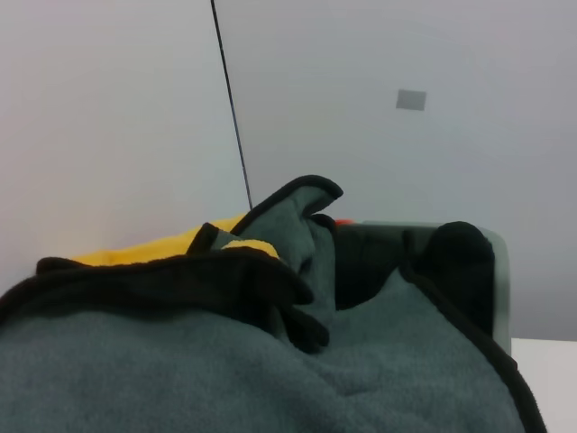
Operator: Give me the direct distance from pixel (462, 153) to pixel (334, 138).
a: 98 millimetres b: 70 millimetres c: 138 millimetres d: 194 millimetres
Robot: c
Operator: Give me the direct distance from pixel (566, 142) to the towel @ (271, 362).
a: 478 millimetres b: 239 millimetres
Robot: a
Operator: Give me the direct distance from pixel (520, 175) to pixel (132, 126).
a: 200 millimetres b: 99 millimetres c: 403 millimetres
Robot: c
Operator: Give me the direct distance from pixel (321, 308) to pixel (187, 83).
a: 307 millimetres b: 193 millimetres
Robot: a
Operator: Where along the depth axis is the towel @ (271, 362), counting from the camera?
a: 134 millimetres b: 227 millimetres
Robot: b
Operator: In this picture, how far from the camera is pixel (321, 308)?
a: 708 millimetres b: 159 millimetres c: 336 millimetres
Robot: c
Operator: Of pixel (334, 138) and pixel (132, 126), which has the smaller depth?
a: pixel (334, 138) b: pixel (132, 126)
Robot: b
